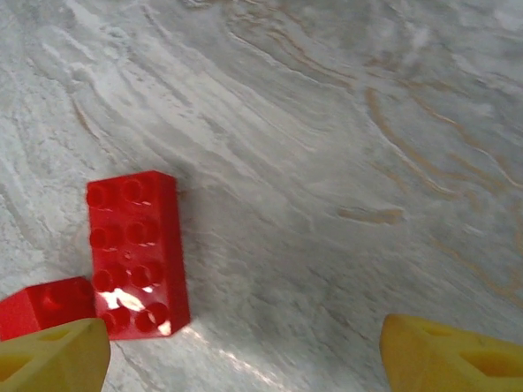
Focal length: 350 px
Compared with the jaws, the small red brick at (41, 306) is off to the left.
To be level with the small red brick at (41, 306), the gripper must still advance 0.031 meters.
